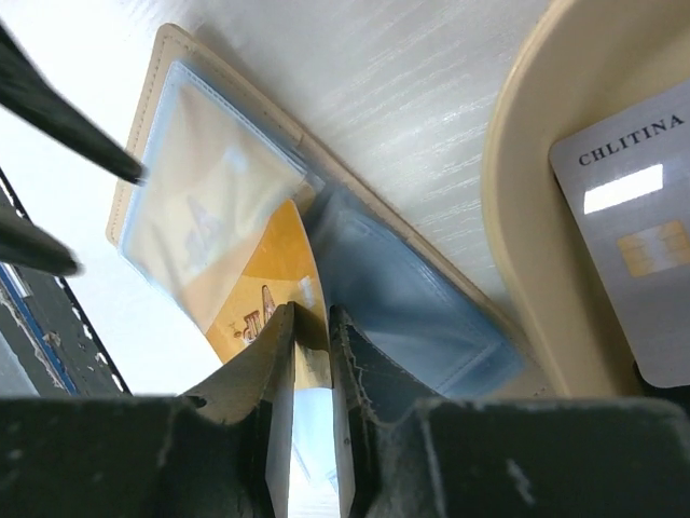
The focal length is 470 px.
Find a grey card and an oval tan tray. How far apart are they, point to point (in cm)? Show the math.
Grey card: pixel (667, 169), depth ≈ 8.7 cm
Oval tan tray: pixel (610, 51), depth ≈ 8.7 cm
Difference in the image plane ≈ 2.5 cm
Depth difference = 8.7 - 8.7 = 0.0 cm
Distance = √(difference in the image plane² + depth difference²) = √(2.5² + 0.0²) = 2.5 cm
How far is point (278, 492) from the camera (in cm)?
8.3
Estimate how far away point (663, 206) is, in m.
0.088
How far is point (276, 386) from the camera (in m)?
0.083
